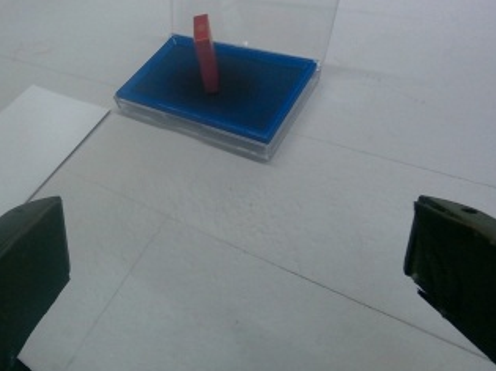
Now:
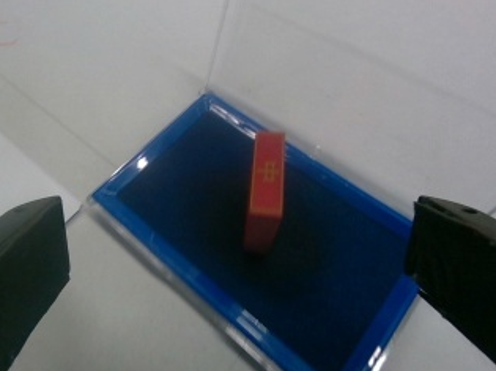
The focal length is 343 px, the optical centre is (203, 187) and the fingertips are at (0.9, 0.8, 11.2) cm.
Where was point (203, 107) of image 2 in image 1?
[173, 42]
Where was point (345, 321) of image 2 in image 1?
[267, 106]
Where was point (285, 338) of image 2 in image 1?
[235, 120]
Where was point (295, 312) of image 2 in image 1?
[239, 110]
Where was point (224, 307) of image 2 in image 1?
[200, 116]
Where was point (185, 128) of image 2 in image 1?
[163, 55]
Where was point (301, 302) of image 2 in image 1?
[242, 105]
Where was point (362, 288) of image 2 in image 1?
[274, 92]
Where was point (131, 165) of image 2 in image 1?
[135, 76]
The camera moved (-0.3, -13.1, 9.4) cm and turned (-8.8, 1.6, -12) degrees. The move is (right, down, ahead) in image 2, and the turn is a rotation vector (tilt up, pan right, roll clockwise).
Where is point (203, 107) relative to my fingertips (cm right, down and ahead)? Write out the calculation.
Same point in image 1: (173, 42)
Lens distortion: small
With the camera's turn undone = (173, 42) rotated by (8.8, -1.6, 12) degrees = (200, -29)
Disparity in y = -29 - 107 = -136 px
Pixels from centre = -29 - 187 = -216 px
Depth = (focal length * move down - pixels from centre * move ahead) / disparity = (343 * (-13.1) - (-216) * 9.4) / (-136) = (-4493.3 - (-2030.4)) / (-136) = -2462.9 / (-136) = 18.1 cm
Right of the camera = (x - centre x) * depth / focal length = (203 - 203) * 18.1 / 343 = 0.0 cm
Down from the camera = (y - centre y) * depth / focal length = (107 - 187) * 18.1 / 343 = -4.2 cm
From the fingertips = (right, down, depth) - fingertips = (0.0, -4.2, 18.1) - (0.9, 0.8, 11.2) = (-0.9, -5.0, 6.9) cm
Would closing now pinch that exact spot? no
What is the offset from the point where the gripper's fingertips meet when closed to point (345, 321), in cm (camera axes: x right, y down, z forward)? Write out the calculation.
Same point in image 1: (267, 106)
Lens distortion: small
With the camera's turn undone = (267, 106) rotated by (8.8, -1.6, 12) degrees = (282, 64)
Disparity in y = 64 - 321 = -257 px
Pixels from centre = 64 - 187 = -123 px
Depth = (focal length * move down - pixels from centre * move ahead) / disparity = (343 * (-13.1) - (-123) * 9.4) / (-257) = (-4493.3 - (-1156.2)) / (-257) = -3337.1 / (-257) = 13.0 cm
Right of the camera = (x - centre x) * depth / focal length = (345 - 203) * 13.0 / 343 = 5.4 cm
Down from the camera = (y - centre y) * depth / focal length = (321 - 187) * 13.0 / 343 = 5.1 cm
From the fingertips = (right, down, depth) - fingertips = (5.4, 5.1, 13.0) - (0.9, 0.8, 11.2) = (4.5, 4.3, 1.8) cm
Would closing now pinch that exact spot? no
